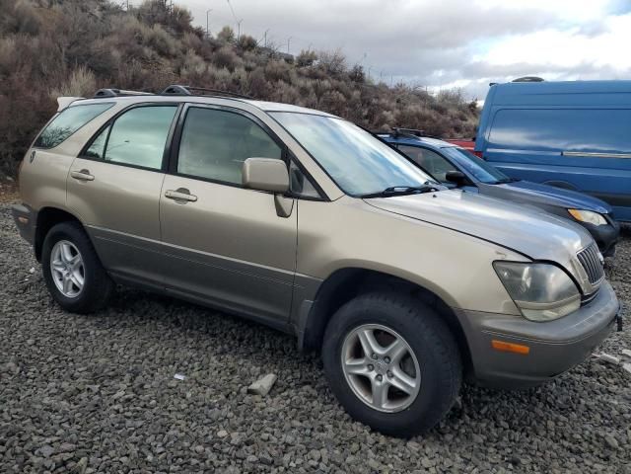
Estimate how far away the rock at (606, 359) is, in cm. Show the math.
Opposite edges: (594, 354), (623, 362)
True span ≈ 22.2 cm
Span in the image = √((623 - 594)² + (362 - 354)²) = 30 px
Focal length ≈ 520 px
Distance from the camera = focal length × true span / span in the image = 520 × 22.2 / 30 = 384.8 cm
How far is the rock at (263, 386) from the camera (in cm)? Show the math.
Opposite edges: (249, 393), (274, 374)
True span ≈ 19.4 cm
Span in the image = √((274 - 249)² + (393 - 374)²) = 31 px
Distance from the camera = focal length × true span / span in the image = 520 × 19.4 / 31 = 325.4 cm
